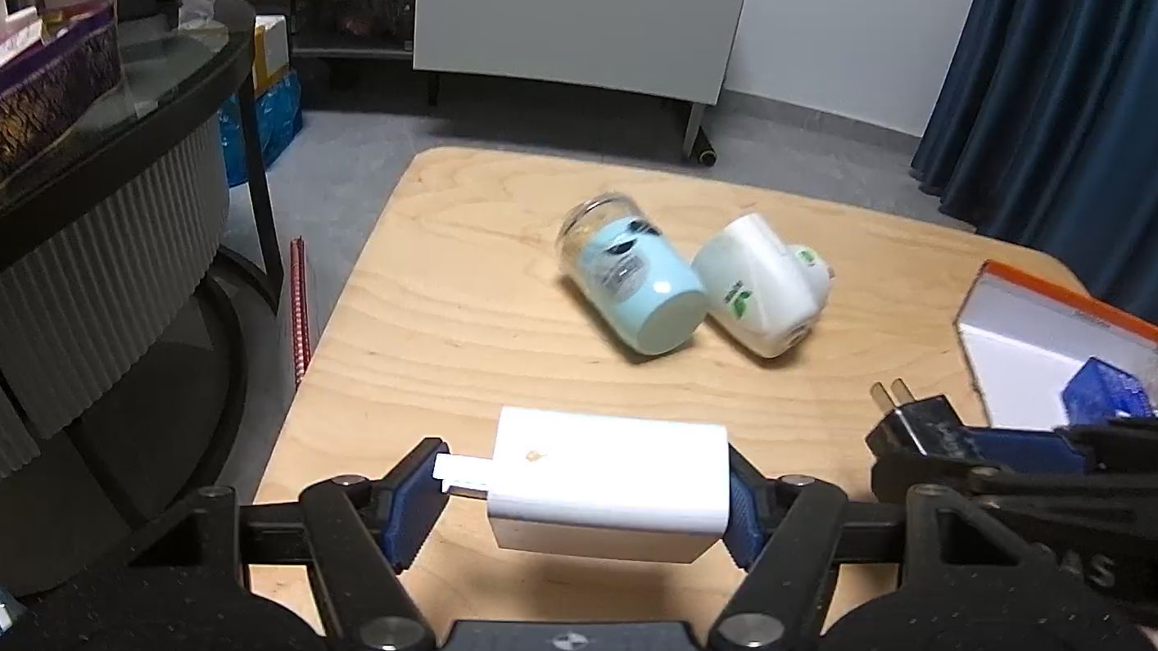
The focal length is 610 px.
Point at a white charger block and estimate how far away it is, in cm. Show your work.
Location: (607, 481)
Edge pixels: (434, 472), (730, 498)
Size in the image = √((730 - 434)² + (498 - 472)²) = 297 px
True size ≈ 5.9 cm
Depth = focal length · true size / size in the image = 610 · 5.9 / 297 = 12.1 cm
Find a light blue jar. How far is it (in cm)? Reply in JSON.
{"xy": [635, 276], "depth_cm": 22.6}
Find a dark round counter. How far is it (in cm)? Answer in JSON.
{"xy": [86, 178], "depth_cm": 21.7}
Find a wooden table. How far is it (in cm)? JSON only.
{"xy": [429, 326], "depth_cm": 24.1}
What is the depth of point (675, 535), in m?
0.114
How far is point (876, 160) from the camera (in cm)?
135.5
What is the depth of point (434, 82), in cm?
118.6
